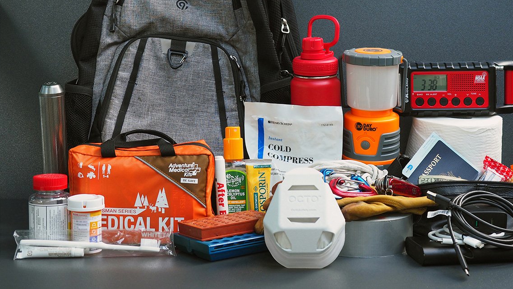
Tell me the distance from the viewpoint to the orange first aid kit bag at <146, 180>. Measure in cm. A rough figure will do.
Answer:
120 centimeters or so.
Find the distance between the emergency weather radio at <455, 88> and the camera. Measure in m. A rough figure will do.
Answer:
Maybe 1.42 meters.
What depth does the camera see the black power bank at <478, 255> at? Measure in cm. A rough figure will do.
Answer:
113 centimeters or so.
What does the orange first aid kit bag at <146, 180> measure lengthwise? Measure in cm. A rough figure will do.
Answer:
It measures roughly 20 centimeters.
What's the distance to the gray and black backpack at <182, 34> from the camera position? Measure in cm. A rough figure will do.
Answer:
141 centimeters from the camera.
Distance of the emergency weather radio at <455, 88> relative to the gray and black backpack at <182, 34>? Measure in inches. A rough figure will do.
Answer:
~18 inches
